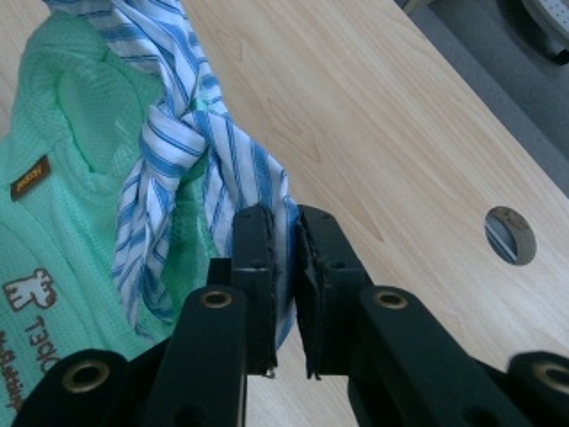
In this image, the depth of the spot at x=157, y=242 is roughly 94 mm.
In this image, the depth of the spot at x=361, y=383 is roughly 73 mm.
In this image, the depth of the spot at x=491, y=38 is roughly 1329 mm.
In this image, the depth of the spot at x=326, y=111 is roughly 301 mm.
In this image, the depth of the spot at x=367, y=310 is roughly 68 mm.
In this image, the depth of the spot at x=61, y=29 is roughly 116 mm.
